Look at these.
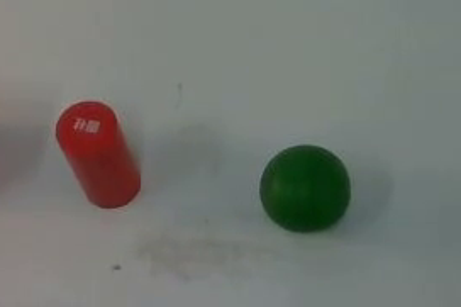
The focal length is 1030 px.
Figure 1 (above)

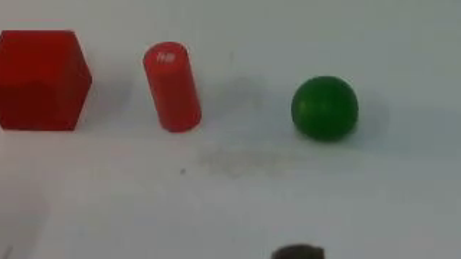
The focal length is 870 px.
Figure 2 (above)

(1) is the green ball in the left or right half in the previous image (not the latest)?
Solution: right
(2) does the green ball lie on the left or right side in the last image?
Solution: right
